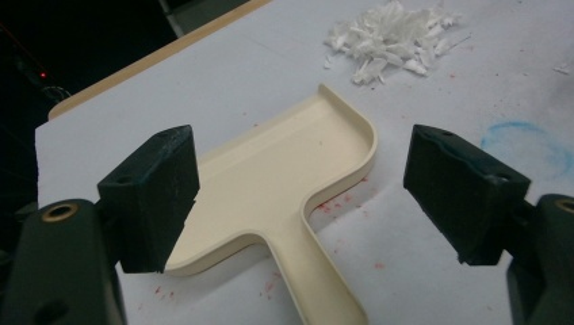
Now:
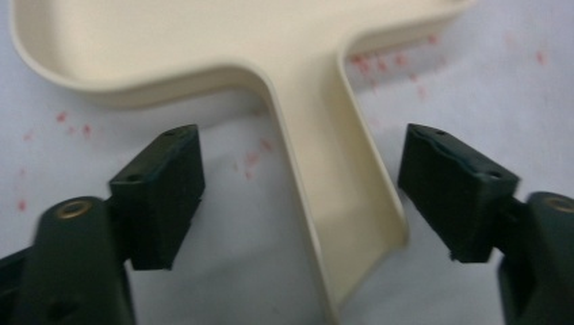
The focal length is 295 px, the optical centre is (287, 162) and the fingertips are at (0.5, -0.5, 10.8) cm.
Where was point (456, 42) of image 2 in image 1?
[381, 176]
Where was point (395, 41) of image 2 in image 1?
[344, 188]
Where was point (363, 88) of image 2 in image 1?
[329, 222]
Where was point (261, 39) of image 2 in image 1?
[262, 211]
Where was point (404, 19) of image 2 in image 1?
[340, 175]
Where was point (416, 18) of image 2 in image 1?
[347, 172]
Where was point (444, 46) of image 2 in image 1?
[373, 181]
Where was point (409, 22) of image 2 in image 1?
[344, 176]
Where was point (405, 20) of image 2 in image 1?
[341, 176]
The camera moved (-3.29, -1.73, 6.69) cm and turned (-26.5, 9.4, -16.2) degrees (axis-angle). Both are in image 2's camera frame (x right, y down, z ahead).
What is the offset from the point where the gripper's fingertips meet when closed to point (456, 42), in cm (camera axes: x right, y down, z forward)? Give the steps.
Match in image 1: (381, 176)
Lens distortion: small
Without the rotation = (381, 176) rotated by (26.5, -9.4, 16.2) degrees = (346, 57)
Disparity in x = 346 - 456 = -110 px
Pixels from centre = 346 - 287 = 59 px
Depth = (focal length * move right - pixels from centre * move ahead) / disparity = (295 * (-3.29) - 59 * 6.69) / (-110) = (-970.55 - 394.71) / (-110) = -1365.26 / (-110) = 12.4 cm
Right of the camera ≈ 7.2 cm
Down from the camera ≈ -5.2 cm
Offset = (right, down, depth) - fingertips = (7.2, -5.2, 12.4) - (0.5, -0.5, 10.8) = (6.7, -4.7, 1.6) cm
Would the fingertips close on that exact spot? no
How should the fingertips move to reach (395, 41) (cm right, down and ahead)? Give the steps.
Match in image 1: (344, 188)
Lens distortion: small
Without the rotation = (344, 188) rotated by (26.5, -9.4, 16.2) degrees = (307, 58)
Disparity in x = 307 - 395 = -88 px
Pixels from centre = 307 - 287 = 20 px
Depth = (focal length * move right - pixels from centre * move ahead) / disparity = (295 * (-3.29) - 20 * 6.69) / (-88) = (-970.55 - 133.8) / (-88) = -1104.35 / (-88) = 12.5 cm
Right of the camera = (x - centre x) * depth / focal length = (395 - 287) * 12.5 / 295 = 4.6 cm
Down from the camera = (y - centre y) * depth / focal length = (41 - 162) * 12.5 / 295 = -5.1 cm
Offset = (right, down, depth) - fingertips = (4.6, -5.1, 12.5) - (0.5, -0.5, 10.8) = (4.1, -4.6, 1.7) cm
Would the fingertips close on that exact spot? no
